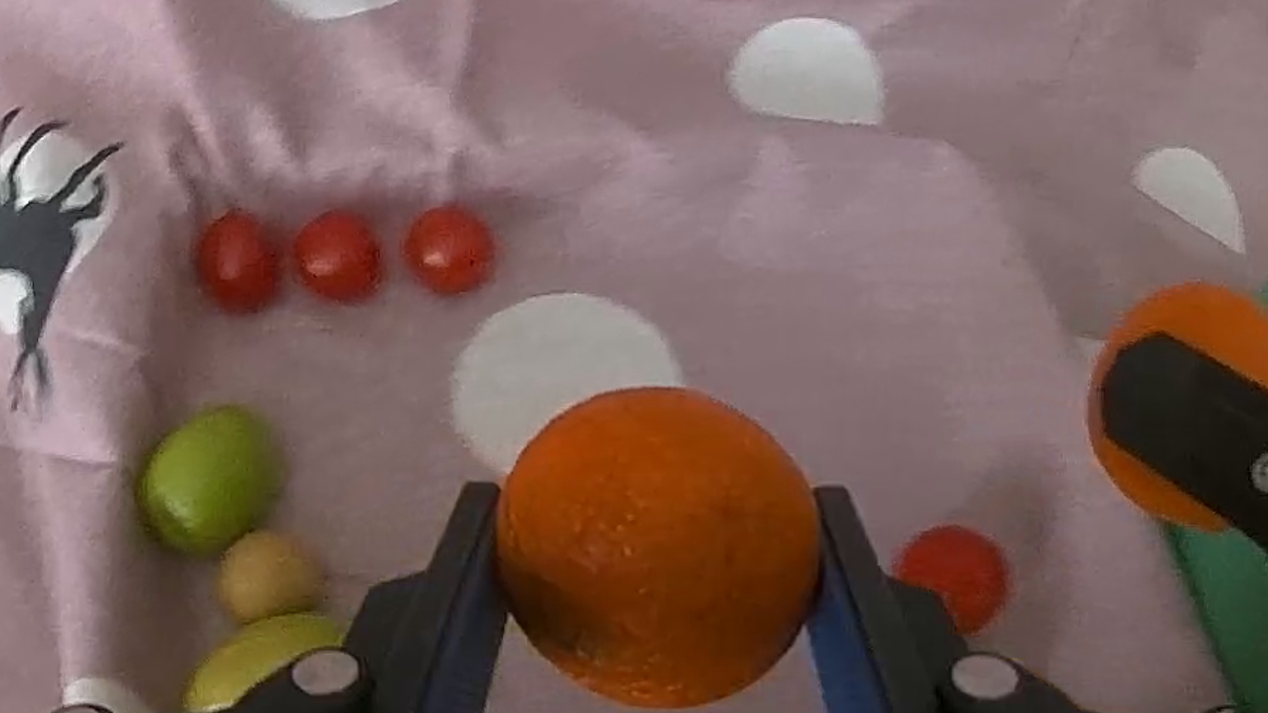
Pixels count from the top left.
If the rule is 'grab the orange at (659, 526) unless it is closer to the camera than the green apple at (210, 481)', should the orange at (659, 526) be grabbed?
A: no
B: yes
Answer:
A: no
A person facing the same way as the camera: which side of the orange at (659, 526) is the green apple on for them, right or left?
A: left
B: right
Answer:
A: left
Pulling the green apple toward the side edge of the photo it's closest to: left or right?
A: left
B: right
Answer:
A: left
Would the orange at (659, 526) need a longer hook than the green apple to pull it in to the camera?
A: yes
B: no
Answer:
B: no
